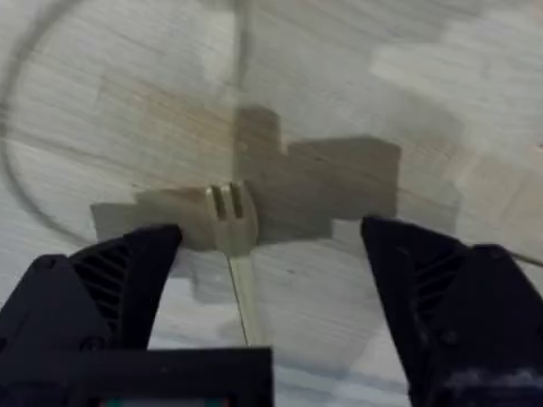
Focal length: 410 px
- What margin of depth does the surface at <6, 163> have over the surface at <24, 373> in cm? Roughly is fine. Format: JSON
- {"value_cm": 7}
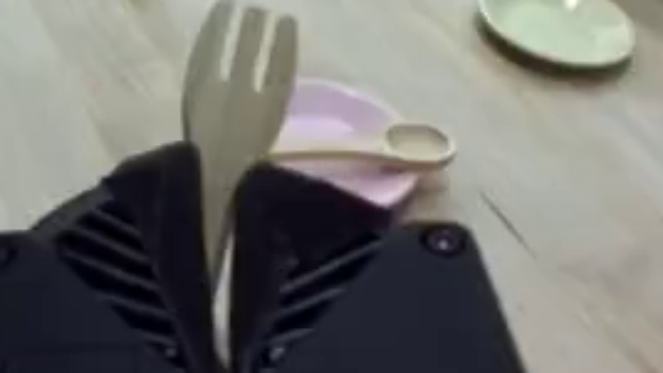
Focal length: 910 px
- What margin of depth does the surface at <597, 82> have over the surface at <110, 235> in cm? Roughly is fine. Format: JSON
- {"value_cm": 29}
